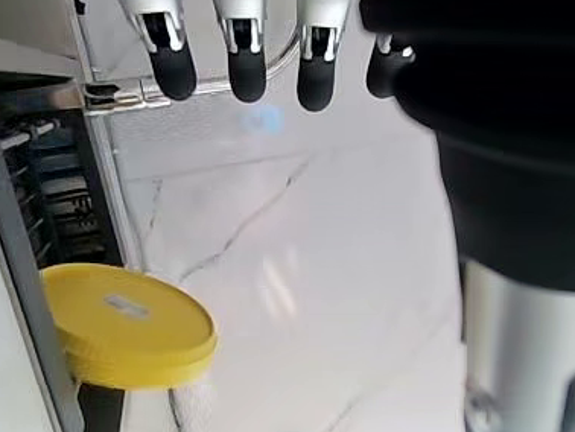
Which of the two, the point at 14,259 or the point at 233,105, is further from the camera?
the point at 233,105

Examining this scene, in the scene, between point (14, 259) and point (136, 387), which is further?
point (136, 387)

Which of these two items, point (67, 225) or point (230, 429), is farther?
point (230, 429)

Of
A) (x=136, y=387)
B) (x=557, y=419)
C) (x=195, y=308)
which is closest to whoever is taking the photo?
(x=557, y=419)

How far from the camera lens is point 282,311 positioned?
87.5 cm

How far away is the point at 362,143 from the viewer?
32.06 inches

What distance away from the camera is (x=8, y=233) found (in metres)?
0.254

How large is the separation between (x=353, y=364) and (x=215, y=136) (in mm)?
521

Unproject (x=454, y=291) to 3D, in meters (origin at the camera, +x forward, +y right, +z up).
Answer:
(0.947, 0.335, -0.152)

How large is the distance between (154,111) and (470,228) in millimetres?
720

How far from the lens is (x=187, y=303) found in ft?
1.661

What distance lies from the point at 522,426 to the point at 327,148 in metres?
0.746

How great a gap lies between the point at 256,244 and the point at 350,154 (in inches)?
8.91

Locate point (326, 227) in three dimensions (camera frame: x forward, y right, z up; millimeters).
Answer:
(846, 68, -20)

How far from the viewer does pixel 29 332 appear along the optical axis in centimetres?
26.9

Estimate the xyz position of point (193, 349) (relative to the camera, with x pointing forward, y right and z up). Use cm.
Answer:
(42.4, -8.2, -11.5)

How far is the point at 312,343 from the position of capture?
0.909 meters

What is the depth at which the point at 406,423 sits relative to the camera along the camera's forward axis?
1.018 meters

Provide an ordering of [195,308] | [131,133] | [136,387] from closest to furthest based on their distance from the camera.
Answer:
1. [136,387]
2. [195,308]
3. [131,133]

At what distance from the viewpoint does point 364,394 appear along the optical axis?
97.1cm

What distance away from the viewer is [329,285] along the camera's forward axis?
2.893ft

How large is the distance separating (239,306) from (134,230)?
0.737 feet

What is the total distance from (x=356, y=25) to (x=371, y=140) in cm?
19.3
